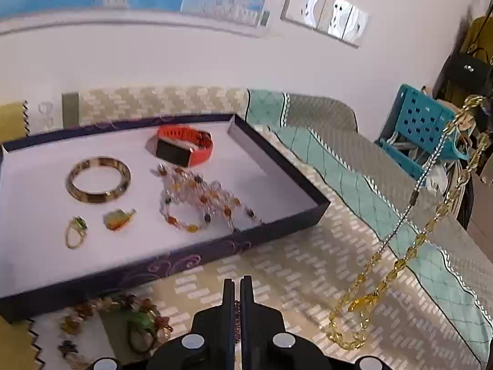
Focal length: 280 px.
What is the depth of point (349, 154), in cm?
45.0
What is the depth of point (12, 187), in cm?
20.4
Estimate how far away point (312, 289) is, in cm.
22.4
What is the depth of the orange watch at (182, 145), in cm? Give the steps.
Actual size ≈ 6.2 cm
Edges: (156, 137), (210, 154)
Size in the image = sqrt((210 - 156)^2 + (154 - 137)^2) = 57 px
Depth = focal length * actual size / size in the image = 280 * 6.2 / 57 = 30.5 cm
